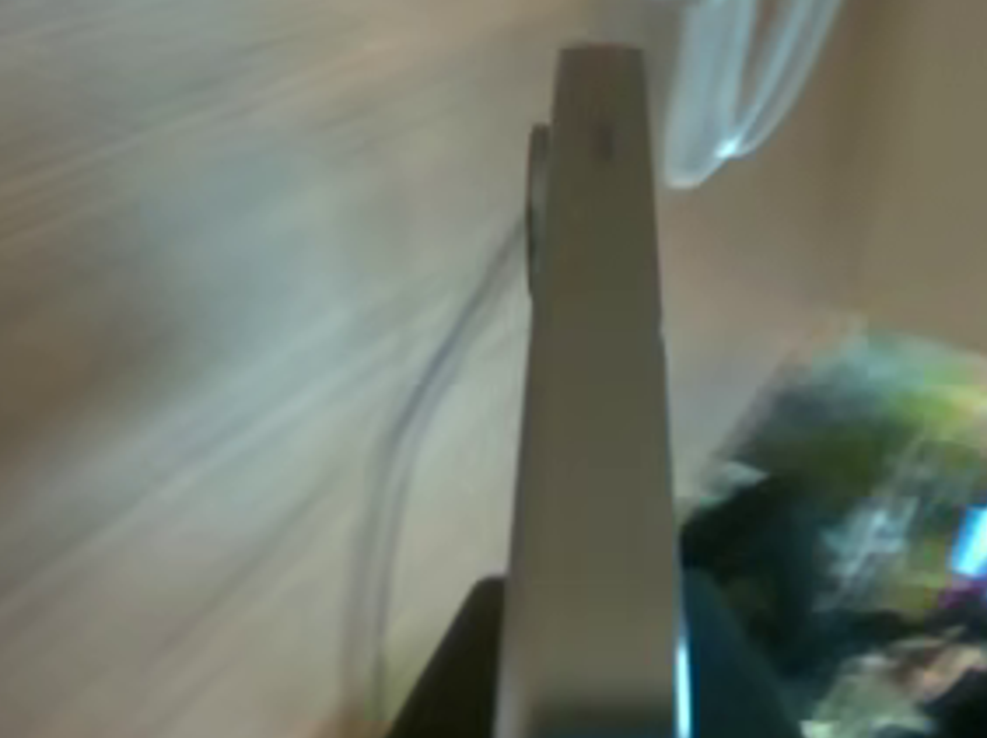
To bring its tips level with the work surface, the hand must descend 14.8 cm.
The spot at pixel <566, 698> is 15.9 cm above the work surface.
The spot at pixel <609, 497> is 15.5 cm above the work surface.
